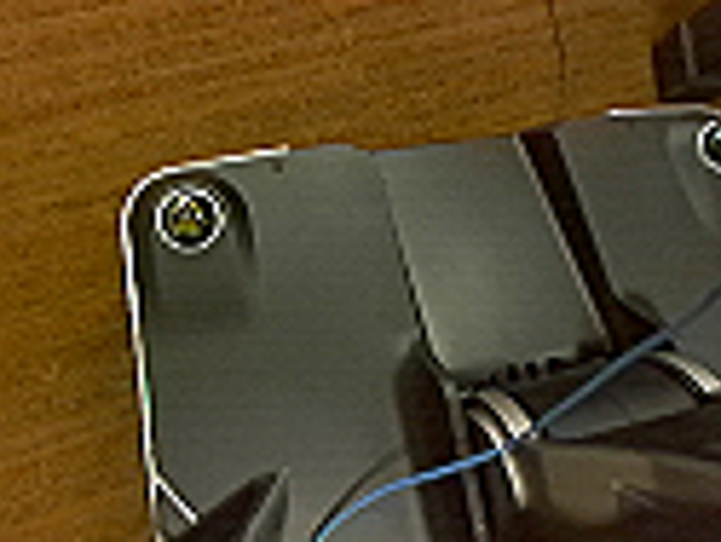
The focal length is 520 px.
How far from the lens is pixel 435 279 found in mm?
497

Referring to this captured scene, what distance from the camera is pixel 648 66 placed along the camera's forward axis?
895 millimetres

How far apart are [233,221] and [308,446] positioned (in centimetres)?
19.7

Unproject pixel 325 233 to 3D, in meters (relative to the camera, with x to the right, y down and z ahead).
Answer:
(-0.031, -0.033, 0.462)

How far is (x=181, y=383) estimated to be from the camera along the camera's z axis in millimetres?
410

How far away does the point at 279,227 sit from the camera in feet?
1.496

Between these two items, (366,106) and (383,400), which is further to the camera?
(366,106)

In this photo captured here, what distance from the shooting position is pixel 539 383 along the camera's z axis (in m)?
0.388

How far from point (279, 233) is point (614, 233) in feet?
1.073

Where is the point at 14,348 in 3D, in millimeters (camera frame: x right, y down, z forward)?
(-416, 94, 625)

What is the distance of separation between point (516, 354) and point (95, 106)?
636 mm

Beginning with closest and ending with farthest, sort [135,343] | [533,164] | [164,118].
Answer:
[135,343] < [533,164] < [164,118]

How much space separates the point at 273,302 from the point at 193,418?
0.110m

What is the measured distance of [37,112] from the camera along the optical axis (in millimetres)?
701

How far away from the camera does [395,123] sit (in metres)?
0.692

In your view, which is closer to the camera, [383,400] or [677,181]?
[383,400]

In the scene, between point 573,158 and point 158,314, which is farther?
point 573,158

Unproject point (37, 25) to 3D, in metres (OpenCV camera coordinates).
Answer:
(-0.446, -0.339, 0.717)

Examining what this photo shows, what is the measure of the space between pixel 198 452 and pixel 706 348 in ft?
1.550

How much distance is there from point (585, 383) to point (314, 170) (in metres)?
0.286

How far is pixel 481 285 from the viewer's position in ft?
1.649

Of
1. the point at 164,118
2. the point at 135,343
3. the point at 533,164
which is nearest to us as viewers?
the point at 135,343

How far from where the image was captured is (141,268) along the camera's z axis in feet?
1.391
